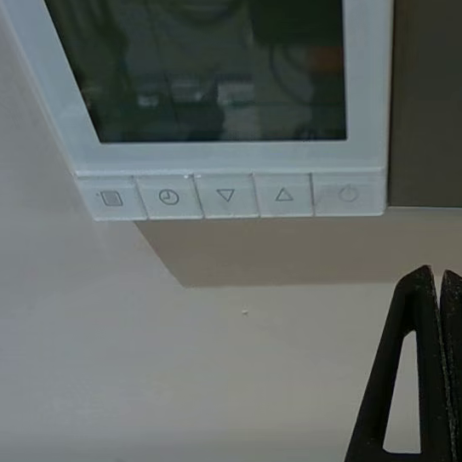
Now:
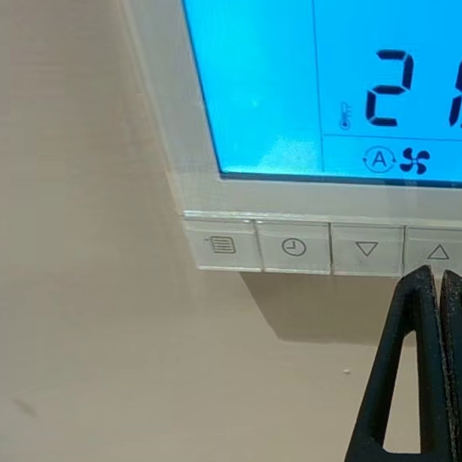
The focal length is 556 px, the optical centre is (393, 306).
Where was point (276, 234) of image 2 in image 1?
[153, 187]
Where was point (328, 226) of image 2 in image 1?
[192, 178]
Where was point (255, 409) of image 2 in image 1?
[172, 354]
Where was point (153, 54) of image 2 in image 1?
[30, 46]
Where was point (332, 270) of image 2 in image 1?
[203, 215]
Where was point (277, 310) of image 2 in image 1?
[174, 259]
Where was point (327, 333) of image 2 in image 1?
[221, 277]
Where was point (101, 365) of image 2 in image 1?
[29, 321]
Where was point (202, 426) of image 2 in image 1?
[127, 374]
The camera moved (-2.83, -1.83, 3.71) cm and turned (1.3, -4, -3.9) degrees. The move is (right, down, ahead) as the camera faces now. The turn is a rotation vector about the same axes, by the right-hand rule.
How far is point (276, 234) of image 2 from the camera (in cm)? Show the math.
Same point in image 1: (153, 187)
Lens distortion: small
With the camera's turn undone = (153, 187) rotated by (-1.3, 4, 3.9) degrees = (207, 189)
Shift in x = 207 - 276 = -69 px
Pixels from centre = 207 - 393 = -186 px
Depth = (focal length * move right - pixels from centre * move ahead) / shift = (556 * (-2.83) - (-186) * 3.71) / (-69) = (-1573.48 - (-690.06)) / (-69) = -883.42 / (-69) = 12.8 cm
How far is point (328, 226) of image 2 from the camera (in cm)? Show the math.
Same point in image 1: (192, 178)
Lens distortion: small
With the camera's turn undone = (192, 178) rotated by (-1.3, 4, 3.9) degrees = (244, 182)
Shift in x = 244 - 328 = -84 px
Pixels from centre = 244 - 393 = -149 px
Depth = (focal length * move right - pixels from centre * move ahead) / shift = (556 * (-2.83) - (-149) * 3.71) / (-84) = (-1573.48 - (-552.79)) / (-84) = -1020.69 / (-84) = 12.2 cm
